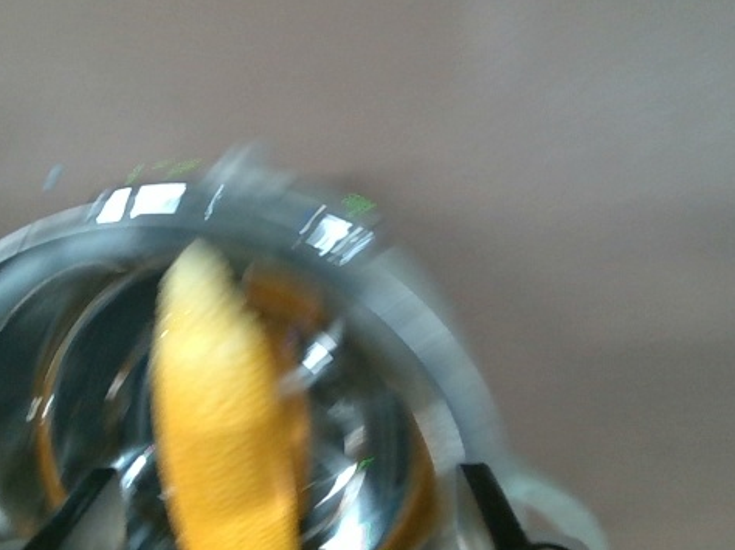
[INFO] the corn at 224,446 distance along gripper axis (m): 0.03
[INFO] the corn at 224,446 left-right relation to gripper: left
